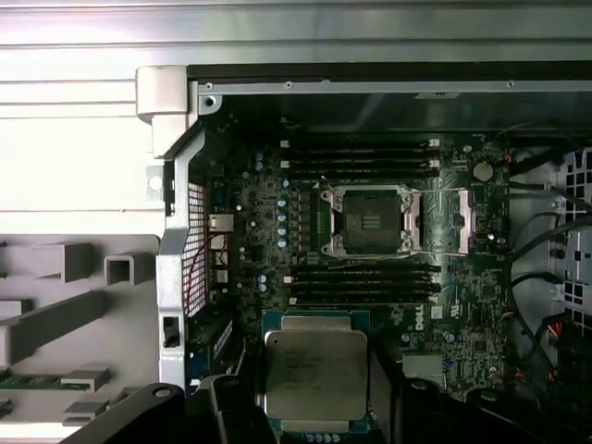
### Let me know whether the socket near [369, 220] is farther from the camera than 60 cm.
No.

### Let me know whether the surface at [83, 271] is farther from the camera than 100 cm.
No.

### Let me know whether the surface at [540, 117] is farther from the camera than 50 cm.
No.

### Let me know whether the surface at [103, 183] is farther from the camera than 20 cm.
Yes.

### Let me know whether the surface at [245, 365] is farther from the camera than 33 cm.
No.

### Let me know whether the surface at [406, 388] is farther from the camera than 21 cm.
No.

